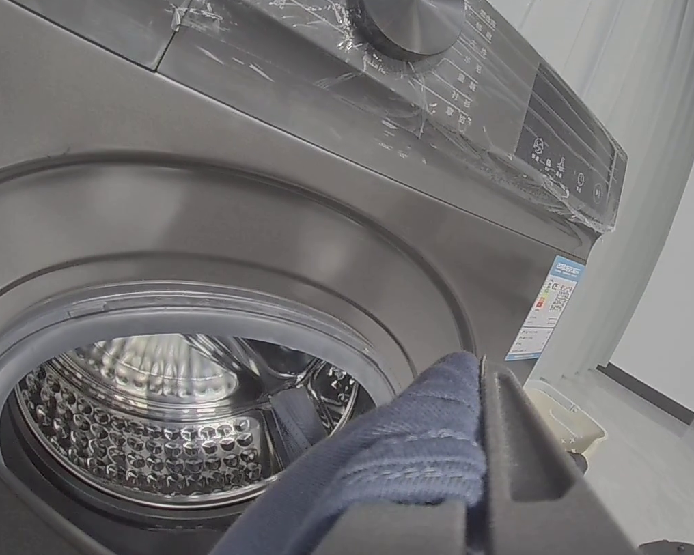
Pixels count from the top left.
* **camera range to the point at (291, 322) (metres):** 0.211
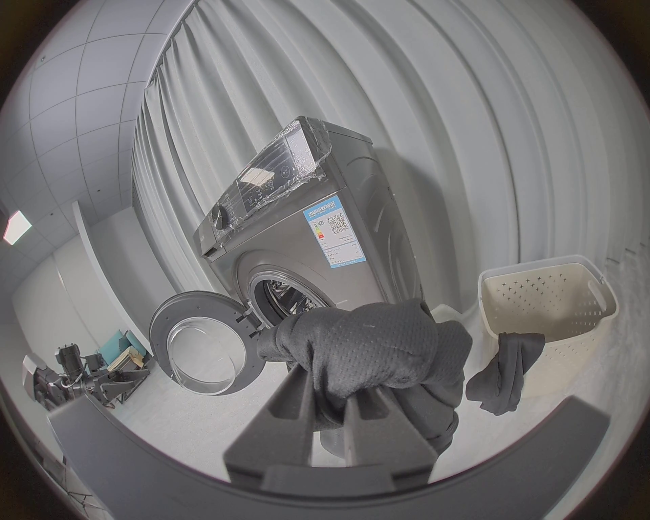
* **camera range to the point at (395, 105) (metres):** 0.475
